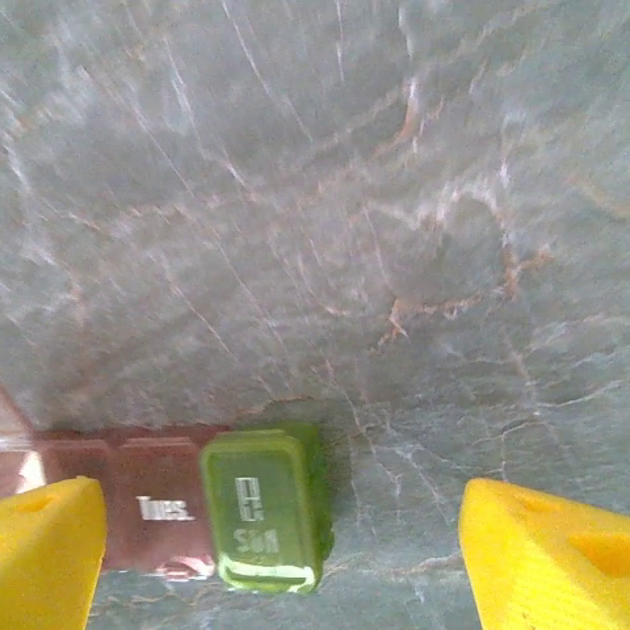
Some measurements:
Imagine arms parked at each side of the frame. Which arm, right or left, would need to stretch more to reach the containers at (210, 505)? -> Right.
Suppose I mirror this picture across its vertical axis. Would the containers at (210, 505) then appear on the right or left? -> Right.
